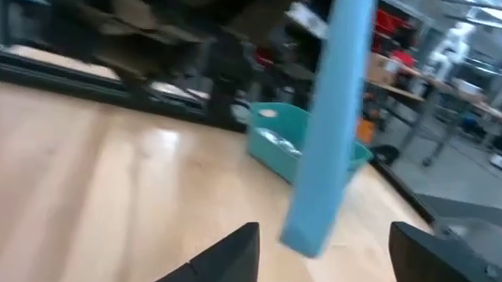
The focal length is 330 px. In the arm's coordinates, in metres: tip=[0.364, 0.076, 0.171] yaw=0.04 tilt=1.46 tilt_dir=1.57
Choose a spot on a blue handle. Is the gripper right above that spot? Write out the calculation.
Blue handle: at (332, 116)
Spot straight below the gripper: (324, 233)
Offset right in the image ~ -0.010 m, ignoring height (the point only appears right of the landing spot because of the viewpoint)
Offset up in the image ~ 0.007 m
Image right, in the arm's axes = (cos(yaw), sin(yaw)) = (cos(0.04), sin(0.04)) = (0.999, 0.040)
Image up, in the arm's axes = (-sin(yaw), cos(yaw)) = (-0.040, 0.999)
Move = offset right * image right + offset up * image up = -0.010 * (0.999, 0.040) + 0.007 * (-0.040, 0.999) = (-0.010, 0.007) m
New position = tip + move = (0.364, 0.076) + (-0.010, 0.007) = (0.354, 0.083) m
Distance to move = sqrt((-0.010)**2 + 0.007**2) = 0.012 m
Lined up (within 0.02 m)? 0.012 < 0.02, so yes
